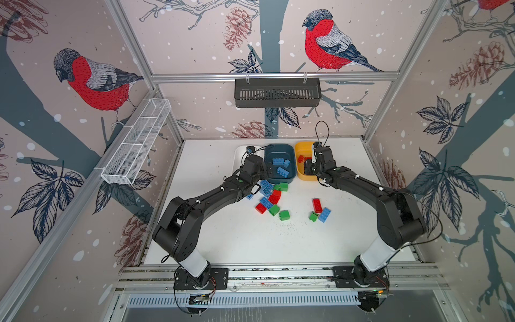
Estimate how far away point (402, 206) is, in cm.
51.7
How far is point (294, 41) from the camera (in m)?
0.87
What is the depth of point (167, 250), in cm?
45.4
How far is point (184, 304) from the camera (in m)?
0.70
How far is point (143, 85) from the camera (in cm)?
92.6
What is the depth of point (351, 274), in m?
0.75
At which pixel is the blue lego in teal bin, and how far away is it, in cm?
(276, 160), 109.8 cm
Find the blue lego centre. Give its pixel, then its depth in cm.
(265, 200), 94.5 cm
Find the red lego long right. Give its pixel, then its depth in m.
(318, 208), 0.914 m
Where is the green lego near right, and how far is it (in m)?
(313, 216), 0.882 m
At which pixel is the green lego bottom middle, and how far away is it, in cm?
(275, 209), 90.6 cm
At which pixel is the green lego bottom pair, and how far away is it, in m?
(284, 214), 0.894 m
